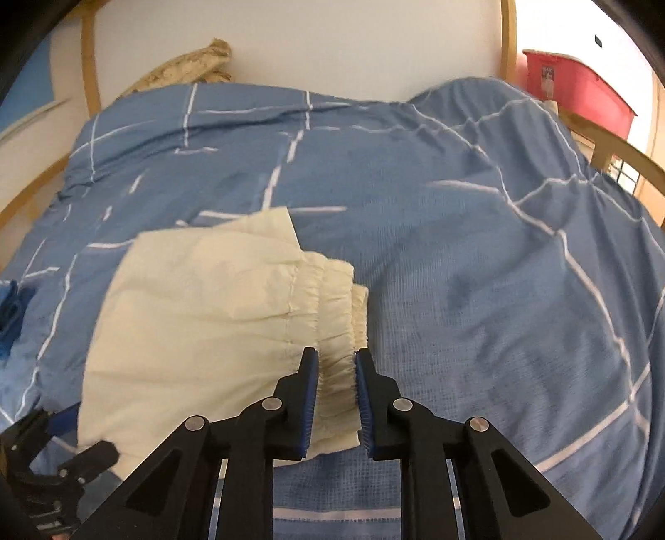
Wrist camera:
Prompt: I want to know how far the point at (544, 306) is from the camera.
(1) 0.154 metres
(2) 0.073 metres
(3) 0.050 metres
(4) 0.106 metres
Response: 1

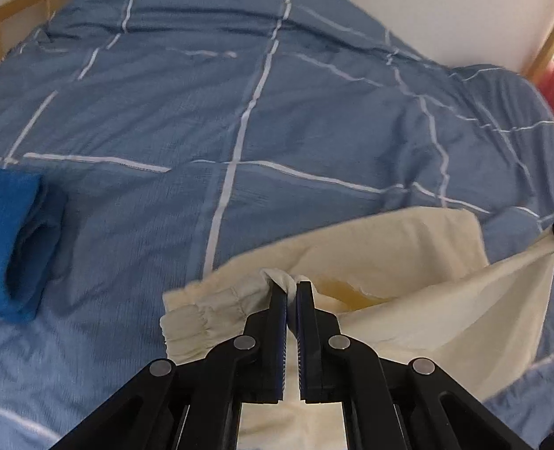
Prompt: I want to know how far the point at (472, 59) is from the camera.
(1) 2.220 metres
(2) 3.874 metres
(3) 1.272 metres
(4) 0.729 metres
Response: 4

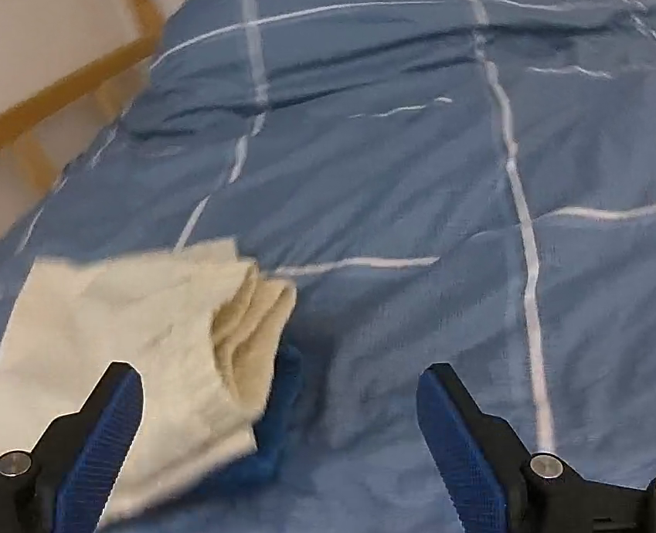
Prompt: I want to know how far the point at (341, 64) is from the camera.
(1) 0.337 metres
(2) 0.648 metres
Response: 2

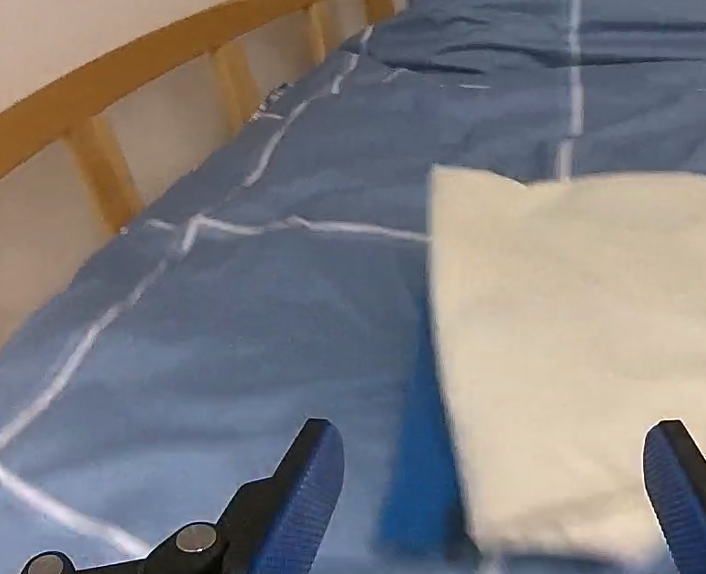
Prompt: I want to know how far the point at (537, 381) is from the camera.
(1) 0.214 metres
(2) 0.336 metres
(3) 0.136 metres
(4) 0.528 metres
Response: 1

